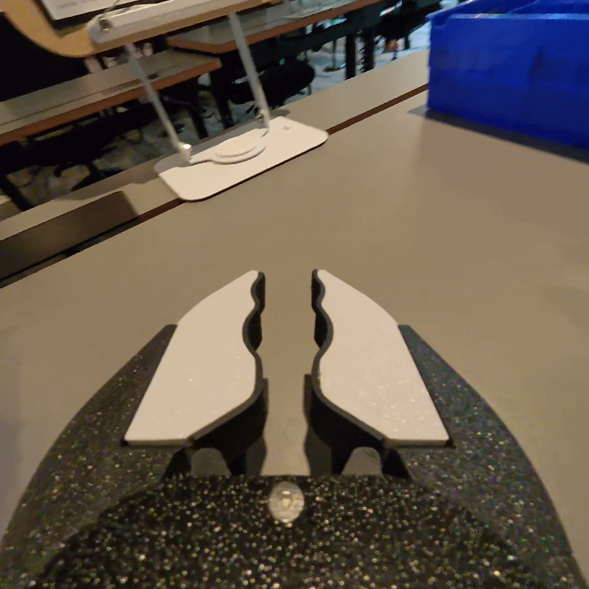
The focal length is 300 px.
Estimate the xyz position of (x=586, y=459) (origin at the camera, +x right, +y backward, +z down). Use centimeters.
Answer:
(13.8, -14.2, 7.8)

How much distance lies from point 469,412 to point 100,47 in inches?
18.40

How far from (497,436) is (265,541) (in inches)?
2.10

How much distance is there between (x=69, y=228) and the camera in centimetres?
36.9

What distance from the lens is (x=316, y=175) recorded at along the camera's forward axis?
36.3 centimetres

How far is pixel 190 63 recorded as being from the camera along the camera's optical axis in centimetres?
141.2

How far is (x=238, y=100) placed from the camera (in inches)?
80.48

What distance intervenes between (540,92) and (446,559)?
1.421 feet

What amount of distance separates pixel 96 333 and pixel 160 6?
35.8cm

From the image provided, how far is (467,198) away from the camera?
0.289 metres

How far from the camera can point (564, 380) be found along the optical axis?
0.167 metres

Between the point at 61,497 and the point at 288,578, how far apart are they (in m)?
0.043

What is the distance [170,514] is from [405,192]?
0.328 metres

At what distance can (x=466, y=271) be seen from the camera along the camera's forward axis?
9.02 inches

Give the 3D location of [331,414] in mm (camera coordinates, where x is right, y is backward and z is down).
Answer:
(9, -69, 28)

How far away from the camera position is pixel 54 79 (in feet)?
7.479

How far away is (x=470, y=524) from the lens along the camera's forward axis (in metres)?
0.048

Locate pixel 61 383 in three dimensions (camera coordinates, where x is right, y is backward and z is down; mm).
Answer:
(-172, -214, 66)
